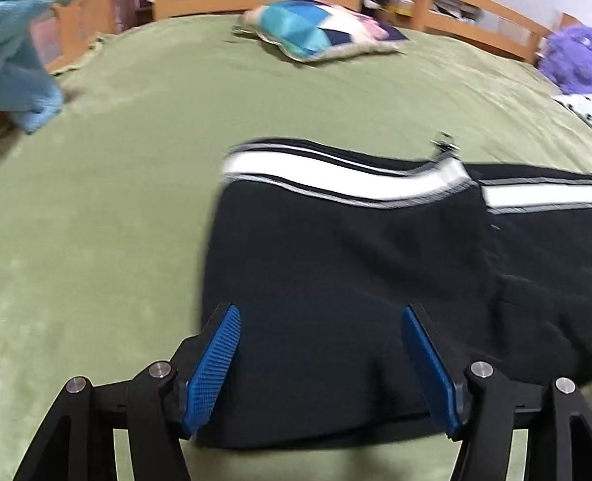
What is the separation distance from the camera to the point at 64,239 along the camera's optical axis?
240 millimetres

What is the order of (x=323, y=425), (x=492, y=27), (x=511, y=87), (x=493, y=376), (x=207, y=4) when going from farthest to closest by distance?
(x=492, y=27)
(x=207, y=4)
(x=511, y=87)
(x=323, y=425)
(x=493, y=376)

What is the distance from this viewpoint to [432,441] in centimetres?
15.1

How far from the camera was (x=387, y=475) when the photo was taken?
139 mm

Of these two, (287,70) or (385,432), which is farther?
(287,70)

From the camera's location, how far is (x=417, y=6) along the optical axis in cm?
82.7

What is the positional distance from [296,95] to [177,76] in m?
0.248

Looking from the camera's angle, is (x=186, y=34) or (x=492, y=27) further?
(x=492, y=27)

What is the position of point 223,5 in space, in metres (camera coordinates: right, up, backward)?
(-0.258, 0.773, -0.785)

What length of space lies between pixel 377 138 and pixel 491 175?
6.10 inches

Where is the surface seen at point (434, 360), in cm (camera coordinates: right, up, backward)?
(3.9, -3.4, -7.7)

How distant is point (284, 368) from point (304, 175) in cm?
15.0

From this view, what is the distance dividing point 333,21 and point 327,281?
2.007 ft

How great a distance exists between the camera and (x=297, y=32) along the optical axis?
521 mm

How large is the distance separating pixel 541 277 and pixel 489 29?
2.118 meters

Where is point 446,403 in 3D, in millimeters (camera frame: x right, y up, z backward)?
(37, -41, -63)

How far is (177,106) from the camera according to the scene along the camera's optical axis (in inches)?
16.20

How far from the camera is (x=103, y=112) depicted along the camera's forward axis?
408mm

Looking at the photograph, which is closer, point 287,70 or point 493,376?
point 493,376

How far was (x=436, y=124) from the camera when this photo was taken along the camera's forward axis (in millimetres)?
423

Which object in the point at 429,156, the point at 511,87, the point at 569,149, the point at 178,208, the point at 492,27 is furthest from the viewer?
the point at 492,27

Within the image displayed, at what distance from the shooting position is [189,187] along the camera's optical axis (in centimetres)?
29.3

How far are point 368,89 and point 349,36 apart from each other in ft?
0.605
